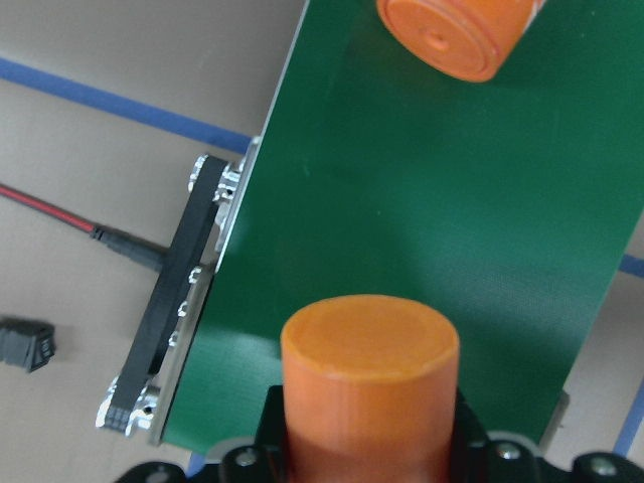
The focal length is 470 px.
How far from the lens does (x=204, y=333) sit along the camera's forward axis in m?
0.188

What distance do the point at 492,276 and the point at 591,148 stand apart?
0.201 ft

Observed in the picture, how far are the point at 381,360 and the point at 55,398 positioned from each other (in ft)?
0.736

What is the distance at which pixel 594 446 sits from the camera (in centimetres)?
27.8

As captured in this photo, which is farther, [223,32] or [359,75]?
[223,32]

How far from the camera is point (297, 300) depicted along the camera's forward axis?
0.611 feet

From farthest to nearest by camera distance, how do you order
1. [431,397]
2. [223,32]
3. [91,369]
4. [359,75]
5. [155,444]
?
[91,369], [223,32], [155,444], [359,75], [431,397]

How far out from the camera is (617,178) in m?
0.180

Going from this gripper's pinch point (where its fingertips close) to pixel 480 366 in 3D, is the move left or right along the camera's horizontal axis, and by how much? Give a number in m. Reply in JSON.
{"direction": "right", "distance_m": 0.051}

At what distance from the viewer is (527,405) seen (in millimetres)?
193

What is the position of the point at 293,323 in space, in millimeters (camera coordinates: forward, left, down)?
(148, 10, 25)

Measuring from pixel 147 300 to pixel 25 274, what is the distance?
0.220 ft

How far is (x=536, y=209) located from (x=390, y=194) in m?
0.057

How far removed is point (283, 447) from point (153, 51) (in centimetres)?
20.5

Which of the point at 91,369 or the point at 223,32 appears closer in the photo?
the point at 223,32

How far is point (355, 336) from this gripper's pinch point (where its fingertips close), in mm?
34

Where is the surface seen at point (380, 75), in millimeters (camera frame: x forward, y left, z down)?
(174, -21, -62)

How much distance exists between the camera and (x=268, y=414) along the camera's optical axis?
13.6 cm

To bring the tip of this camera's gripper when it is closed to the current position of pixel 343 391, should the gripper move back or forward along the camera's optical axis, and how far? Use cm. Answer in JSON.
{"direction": "back", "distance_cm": 3.6}

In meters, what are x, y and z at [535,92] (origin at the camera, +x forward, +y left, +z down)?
(0.175, -0.079, -0.057)

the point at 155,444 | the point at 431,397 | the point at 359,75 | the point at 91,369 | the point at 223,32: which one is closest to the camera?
the point at 431,397

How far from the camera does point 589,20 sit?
172 millimetres

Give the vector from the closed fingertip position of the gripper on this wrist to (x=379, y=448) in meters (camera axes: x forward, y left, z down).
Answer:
(-0.035, -0.002, -0.003)

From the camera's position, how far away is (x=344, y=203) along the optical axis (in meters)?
0.181

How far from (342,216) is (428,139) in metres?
0.044

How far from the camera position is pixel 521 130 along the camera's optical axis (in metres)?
0.177
